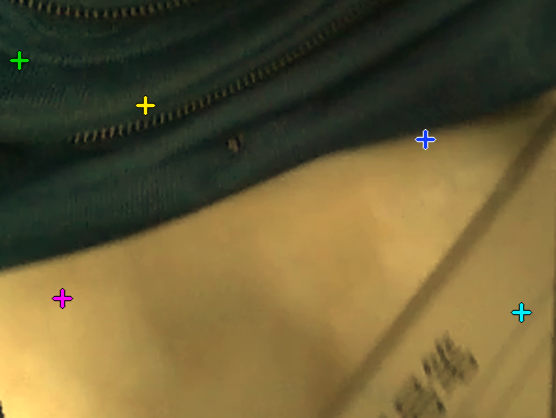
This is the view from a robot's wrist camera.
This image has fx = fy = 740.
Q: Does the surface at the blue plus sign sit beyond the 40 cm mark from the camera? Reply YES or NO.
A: NO
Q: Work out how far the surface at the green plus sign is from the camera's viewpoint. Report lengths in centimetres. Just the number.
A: 14.3
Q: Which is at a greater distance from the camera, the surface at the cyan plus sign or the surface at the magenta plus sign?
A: surface at the magenta plus sign
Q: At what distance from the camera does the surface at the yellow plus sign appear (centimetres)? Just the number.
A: 14.5
